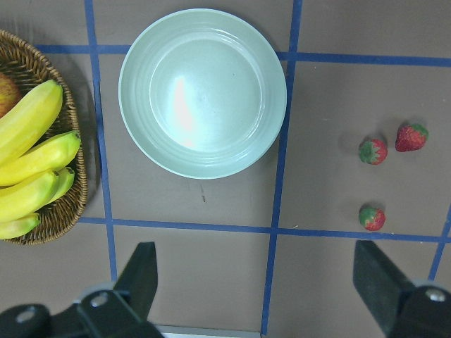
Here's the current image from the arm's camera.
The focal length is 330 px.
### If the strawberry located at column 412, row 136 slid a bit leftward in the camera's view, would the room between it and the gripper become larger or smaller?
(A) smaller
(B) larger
A

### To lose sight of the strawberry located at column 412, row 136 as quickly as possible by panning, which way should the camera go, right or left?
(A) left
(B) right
A

